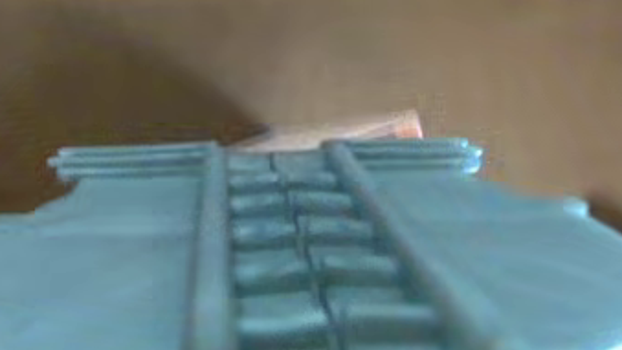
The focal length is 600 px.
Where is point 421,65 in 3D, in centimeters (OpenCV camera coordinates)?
(6.2, -6.3, 34.5)

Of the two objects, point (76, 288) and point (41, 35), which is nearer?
point (76, 288)

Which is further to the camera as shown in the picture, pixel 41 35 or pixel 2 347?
pixel 41 35

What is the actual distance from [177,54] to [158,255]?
22.1 cm

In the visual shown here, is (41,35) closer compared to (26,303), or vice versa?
(26,303)

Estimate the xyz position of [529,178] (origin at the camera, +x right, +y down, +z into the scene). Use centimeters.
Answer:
(13.8, 0.2, 38.9)

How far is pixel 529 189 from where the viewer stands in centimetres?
38.9

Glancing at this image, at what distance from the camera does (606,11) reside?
1.427ft

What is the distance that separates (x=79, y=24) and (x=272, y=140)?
0.104 meters

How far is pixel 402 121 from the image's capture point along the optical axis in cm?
33.6

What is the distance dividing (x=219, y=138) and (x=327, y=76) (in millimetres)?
70

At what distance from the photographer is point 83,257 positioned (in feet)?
0.208

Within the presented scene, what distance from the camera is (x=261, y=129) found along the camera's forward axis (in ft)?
0.959

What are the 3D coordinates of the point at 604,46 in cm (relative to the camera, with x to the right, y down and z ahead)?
(20.7, -9.1, 43.2)

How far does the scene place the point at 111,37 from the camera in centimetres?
25.6

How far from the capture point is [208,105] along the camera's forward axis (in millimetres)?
278

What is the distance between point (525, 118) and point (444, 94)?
69 mm

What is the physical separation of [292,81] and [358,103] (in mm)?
41

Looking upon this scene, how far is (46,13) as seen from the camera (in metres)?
0.242

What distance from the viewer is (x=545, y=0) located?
1.319ft

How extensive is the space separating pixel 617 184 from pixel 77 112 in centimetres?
36.8
